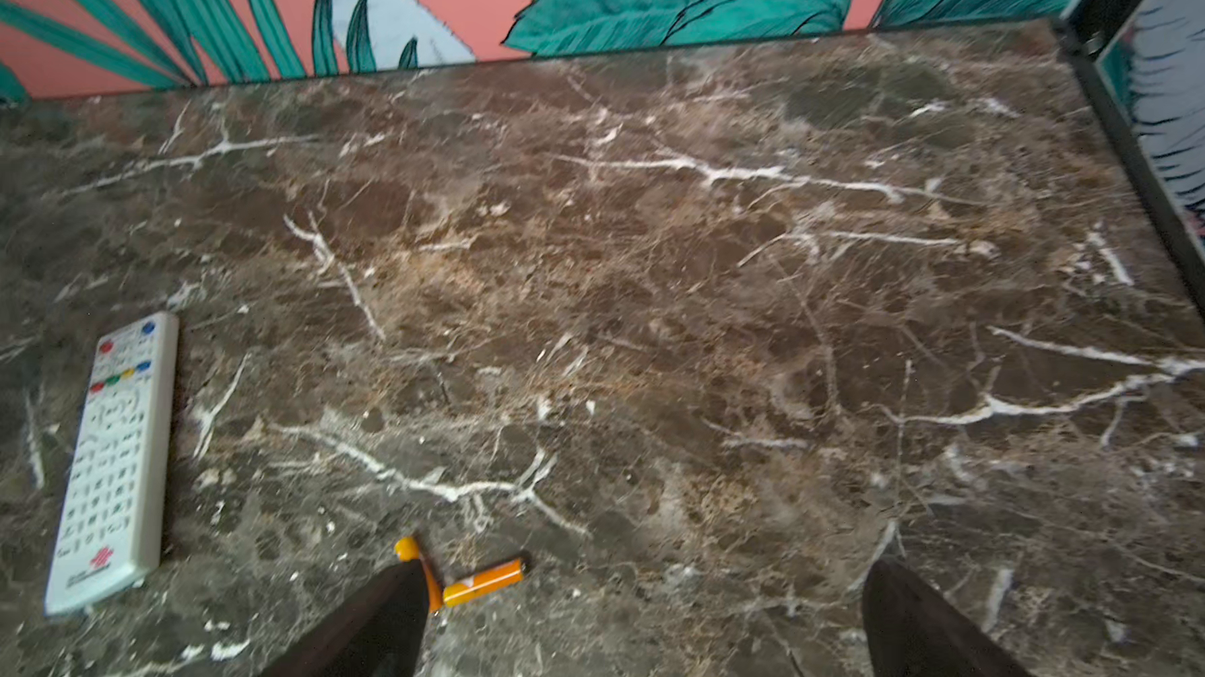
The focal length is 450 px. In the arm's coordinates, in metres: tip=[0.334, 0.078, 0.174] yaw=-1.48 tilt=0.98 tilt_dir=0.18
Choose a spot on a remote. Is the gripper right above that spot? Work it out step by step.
Remote: pixel (110, 528)
Spot straight below the gripper: (678, 597)
Error right in the image: about -0.328 m
Error up in the image: about 0.035 m
Image right, in the arm's axes = (cos(yaw), sin(yaw)) = (cos(-1.48), sin(-1.48)) = (0.091, -0.996)
Image up, in the arm's axes = (-sin(yaw), cos(yaw)) = (0.996, 0.091)
Move = error right * image right + error up * image up = -0.328 * (0.091, -0.996) + 0.035 * (0.996, 0.091) = (0.005, 0.330) m
New position = tip + move = (0.334, 0.078) + (0.005, 0.330) = (0.339, 0.408) m
Length of the move = sqrt(0.005^2 + 0.330^2) = 0.330 m
Lined up (within 0.02 m)? 0.330 >= 0.02, so no
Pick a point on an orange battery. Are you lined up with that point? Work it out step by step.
Orange battery: pixel (500, 576)
Spot straight below the gripper: (678, 597)
Error right in the image: about -0.095 m
Error up in the image: about 0.010 m
Image right, in the arm's axes = (cos(yaw), sin(yaw)) = (cos(-1.48), sin(-1.48)) = (0.091, -0.996)
Image up, in the arm's axes = (-sin(yaw), cos(yaw)) = (0.996, 0.091)
Move = error right * image right + error up * image up = -0.095 * (0.091, -0.996) + 0.010 * (0.996, 0.091) = (0.001, 0.096) m
New position = tip + move = (0.334, 0.078) + (0.001, 0.096) = (0.335, 0.174) m
Length of the move = sqrt(0.001^2 + 0.096^2) = 0.096 m
Lined up (within 0.02 m)? 0.096 >= 0.02, so no
